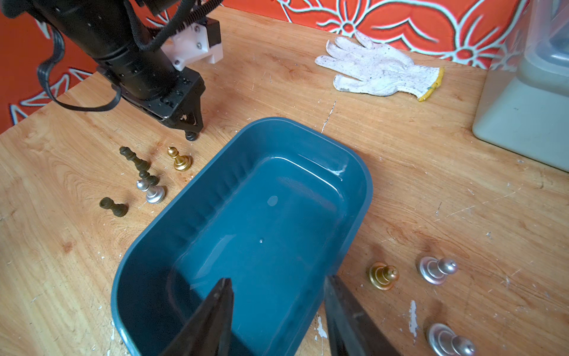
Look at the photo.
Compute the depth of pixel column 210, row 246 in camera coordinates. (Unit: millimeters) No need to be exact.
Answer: about 246 mm
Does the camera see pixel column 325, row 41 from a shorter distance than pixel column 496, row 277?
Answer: no
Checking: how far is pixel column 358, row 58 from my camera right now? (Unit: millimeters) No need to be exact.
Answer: about 396 mm
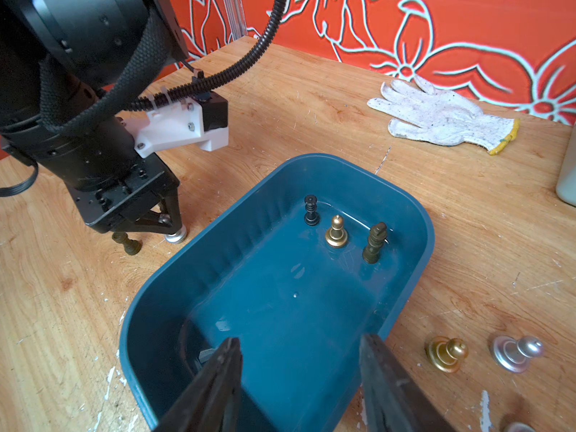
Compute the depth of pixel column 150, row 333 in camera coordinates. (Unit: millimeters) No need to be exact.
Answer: about 204 mm
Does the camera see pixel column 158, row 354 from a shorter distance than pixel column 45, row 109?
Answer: no
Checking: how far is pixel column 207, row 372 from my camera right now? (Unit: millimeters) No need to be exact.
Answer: about 76 mm
